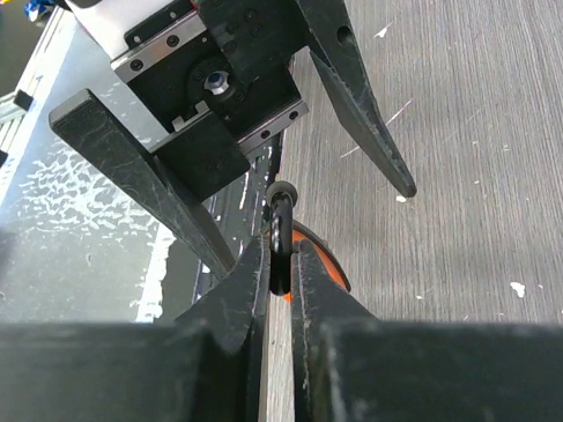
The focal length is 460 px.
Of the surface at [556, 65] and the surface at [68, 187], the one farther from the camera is the surface at [68, 187].
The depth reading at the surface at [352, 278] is 346mm.
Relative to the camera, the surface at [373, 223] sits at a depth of 357mm.
